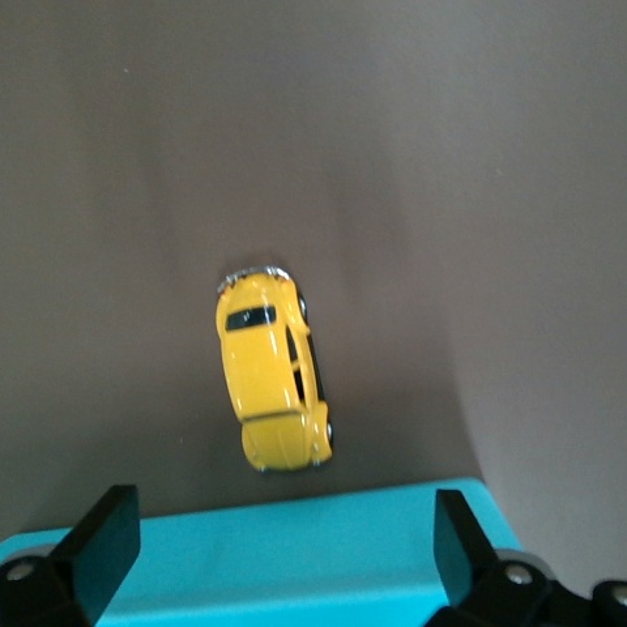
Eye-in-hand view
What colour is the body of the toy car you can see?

Yellow

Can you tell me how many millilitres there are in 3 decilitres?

There are 300 millilitres in 3 decilitres.

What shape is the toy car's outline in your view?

A rounded oblong

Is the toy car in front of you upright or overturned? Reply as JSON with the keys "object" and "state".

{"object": "toy car", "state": "upright"}

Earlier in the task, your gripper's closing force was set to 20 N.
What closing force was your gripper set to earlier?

20 N

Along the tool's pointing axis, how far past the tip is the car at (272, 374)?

Around 0.086 metres to go.

